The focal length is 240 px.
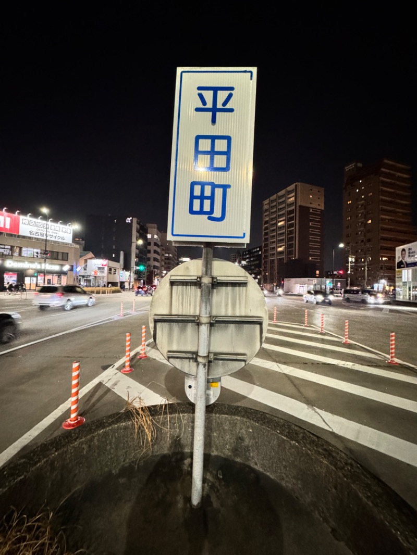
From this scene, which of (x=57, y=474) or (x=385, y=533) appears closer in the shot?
(x=385, y=533)

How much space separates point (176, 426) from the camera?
2777 mm

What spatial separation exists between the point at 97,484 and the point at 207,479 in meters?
1.10

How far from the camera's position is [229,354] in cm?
215

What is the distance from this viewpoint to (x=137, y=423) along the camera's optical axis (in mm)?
2635

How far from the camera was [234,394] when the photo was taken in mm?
5258

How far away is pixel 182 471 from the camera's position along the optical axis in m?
2.59

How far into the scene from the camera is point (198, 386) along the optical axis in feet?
7.11

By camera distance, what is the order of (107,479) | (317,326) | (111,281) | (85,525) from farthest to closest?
(111,281)
(317,326)
(107,479)
(85,525)

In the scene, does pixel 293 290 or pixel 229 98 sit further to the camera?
pixel 293 290

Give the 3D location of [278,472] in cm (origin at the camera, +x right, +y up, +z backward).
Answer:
(73, -205, -251)

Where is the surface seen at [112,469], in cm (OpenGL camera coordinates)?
(-101, -202, -252)

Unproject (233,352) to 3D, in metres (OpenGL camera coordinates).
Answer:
(0.23, -0.68, -2.18)

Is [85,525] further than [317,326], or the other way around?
[317,326]

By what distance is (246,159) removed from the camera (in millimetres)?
2242

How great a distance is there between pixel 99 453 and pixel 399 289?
4532 centimetres

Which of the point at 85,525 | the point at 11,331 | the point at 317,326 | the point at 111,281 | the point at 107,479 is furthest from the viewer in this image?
the point at 111,281

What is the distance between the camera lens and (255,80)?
2324 mm

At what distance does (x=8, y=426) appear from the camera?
397 cm

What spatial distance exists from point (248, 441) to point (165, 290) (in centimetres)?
200

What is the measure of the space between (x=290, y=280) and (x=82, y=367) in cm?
7475

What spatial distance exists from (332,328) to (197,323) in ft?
44.3

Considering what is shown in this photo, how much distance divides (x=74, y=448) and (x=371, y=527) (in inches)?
102
